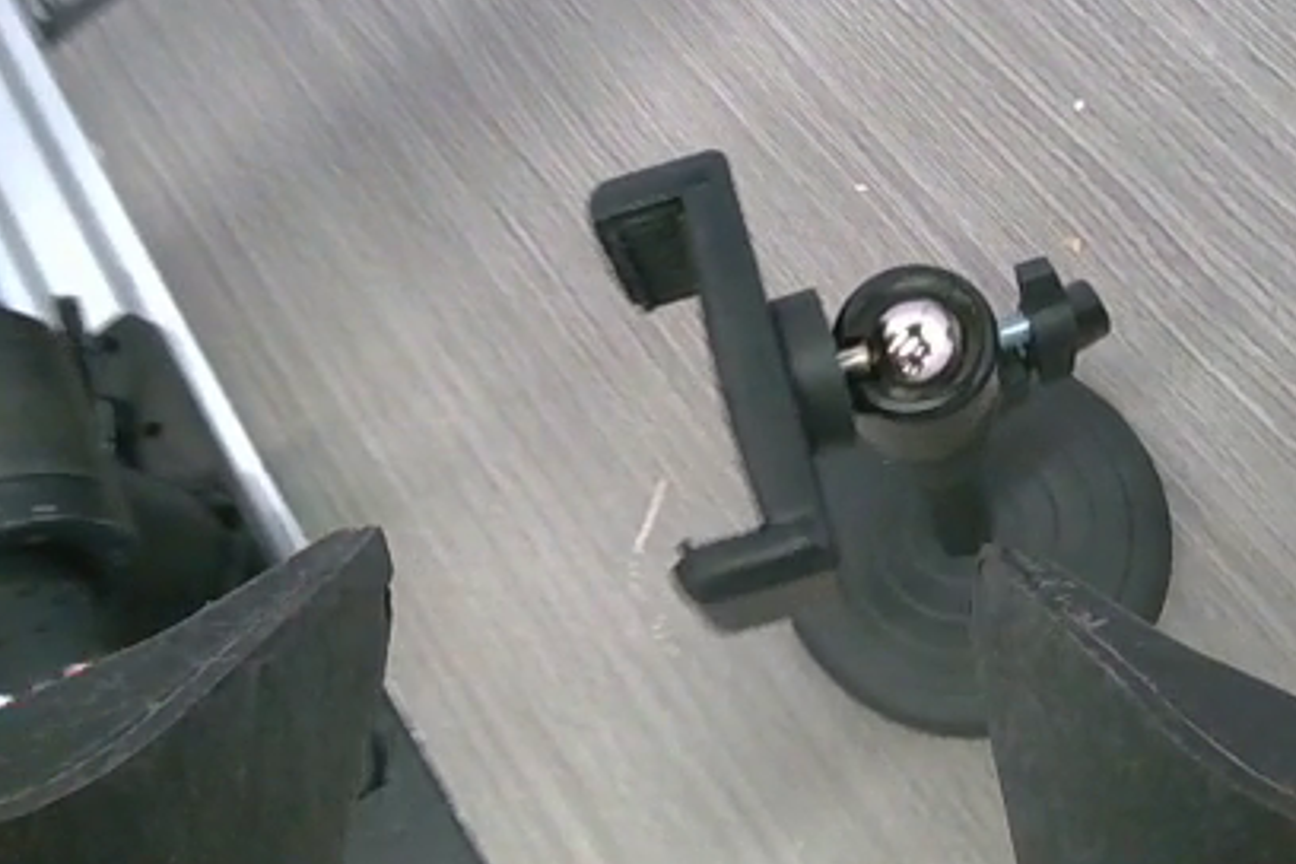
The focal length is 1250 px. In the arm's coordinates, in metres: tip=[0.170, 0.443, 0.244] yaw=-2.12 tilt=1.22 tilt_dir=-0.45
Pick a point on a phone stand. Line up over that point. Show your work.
Phone stand: pixel (916, 430)
Spot straight below the gripper: (739, 621)
Gap right in the image ≈ 0.026 m
Gap up in the image ≈ 0.032 m
Image right, in the arm's axes = (cos(yaw), sin(yaw)) = (cos(-2.12), sin(-2.12)) = (-0.522, -0.853)
Image up, in the arm's axes = (-sin(yaw), cos(yaw)) = (0.853, -0.522)
Move = gap right · image right + gap up · image up = 0.026 · (-0.522, -0.853) + 0.032 · (0.853, -0.522) = (0.014, -0.039) m
Target = tip + move = (0.170, 0.443) + (0.014, -0.039) = (0.184, 0.404) m
Length of the move = √(0.014² + (-0.039)²) = 0.041 m
Lined up before moving (within 0.02 m)? 0.041 ≥ 0.02, so no
